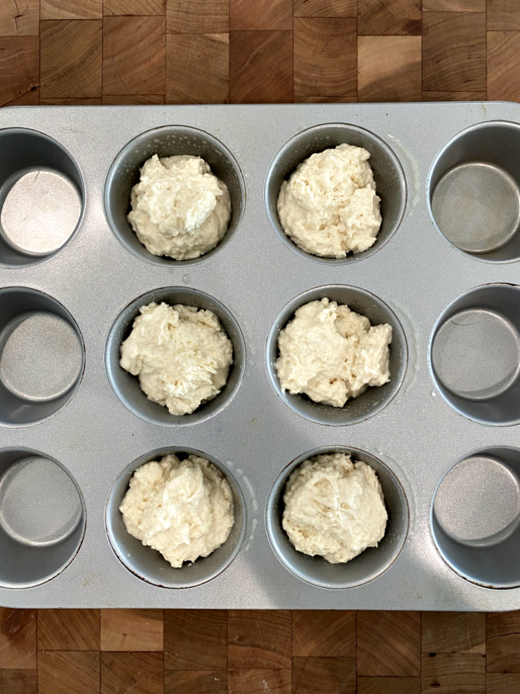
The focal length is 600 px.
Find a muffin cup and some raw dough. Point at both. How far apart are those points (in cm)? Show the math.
Muffin cup: at (359, 562), depth ≈ 31.3 cm
Raw dough: at (179, 507), depth ≈ 29.6 cm
Difference in the image plane ≈ 9.7 cm
Depth difference = 31.3 - 29.6 = 1.7 cm
Straight-line distance = sqrt(difference in the image plane^2 + depth difference^2) = sqrt(9.7^2 + 1.7^2) = 9.8 cm
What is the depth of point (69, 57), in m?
0.336
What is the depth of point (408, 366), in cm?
30.3
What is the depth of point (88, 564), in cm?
30.5
